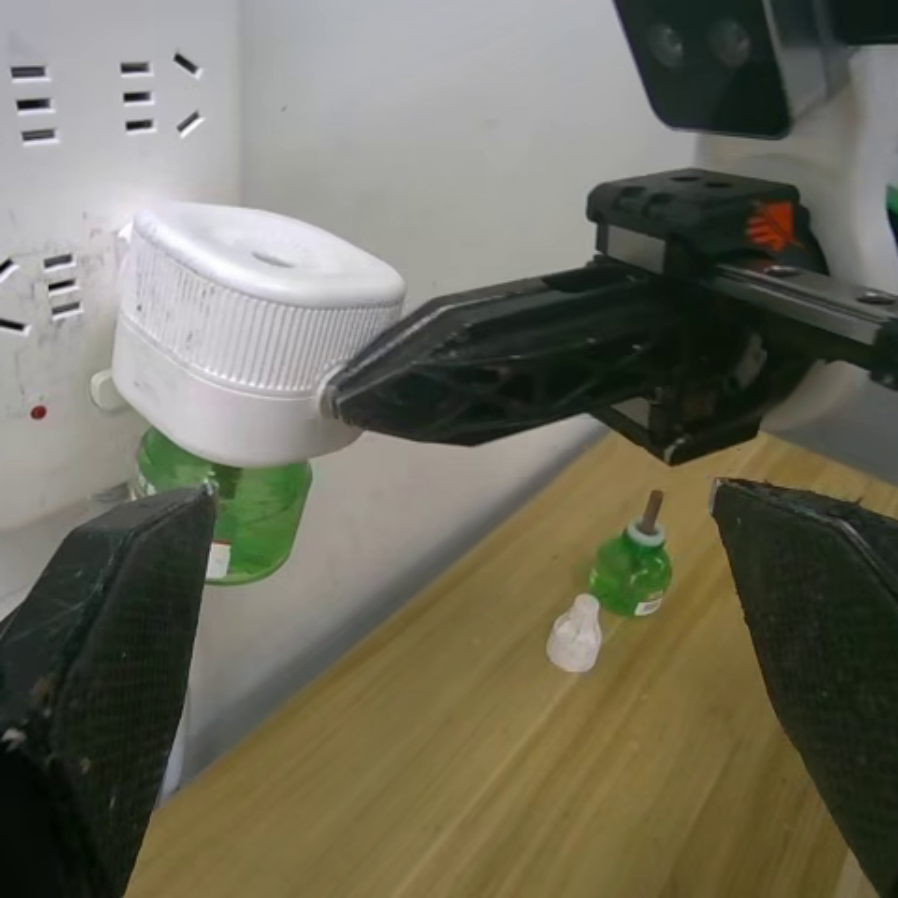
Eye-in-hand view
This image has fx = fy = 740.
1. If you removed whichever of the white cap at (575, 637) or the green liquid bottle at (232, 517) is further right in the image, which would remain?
the green liquid bottle
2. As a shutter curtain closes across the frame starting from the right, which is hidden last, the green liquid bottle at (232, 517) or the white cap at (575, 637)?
the green liquid bottle
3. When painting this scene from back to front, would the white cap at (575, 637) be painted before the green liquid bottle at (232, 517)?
yes
